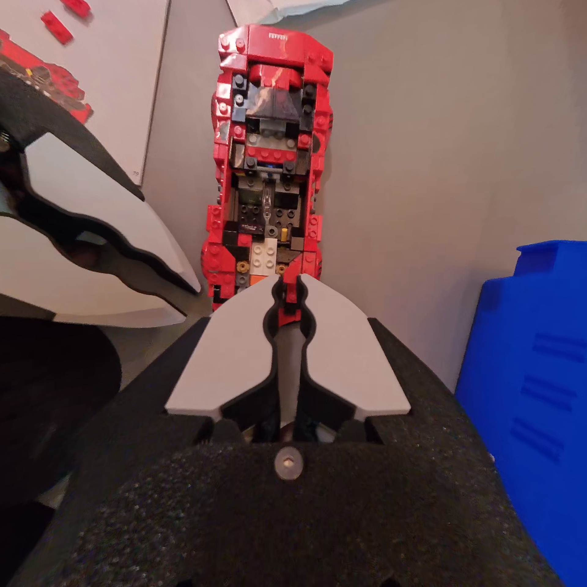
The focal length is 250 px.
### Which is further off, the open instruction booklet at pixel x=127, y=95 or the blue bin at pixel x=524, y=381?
Farther: the open instruction booklet

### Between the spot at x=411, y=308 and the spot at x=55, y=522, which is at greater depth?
The spot at x=411, y=308 is deeper.

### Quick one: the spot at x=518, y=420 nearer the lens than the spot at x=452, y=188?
yes

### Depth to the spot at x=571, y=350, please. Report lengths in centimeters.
Estimated at 11.5 centimeters.

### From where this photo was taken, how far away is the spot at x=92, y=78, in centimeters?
Roughly 15.8 centimeters.

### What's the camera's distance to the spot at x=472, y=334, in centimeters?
Somewhere near 18.3 centimeters.

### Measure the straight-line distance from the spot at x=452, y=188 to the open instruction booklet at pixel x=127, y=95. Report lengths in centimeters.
23.2 centimeters

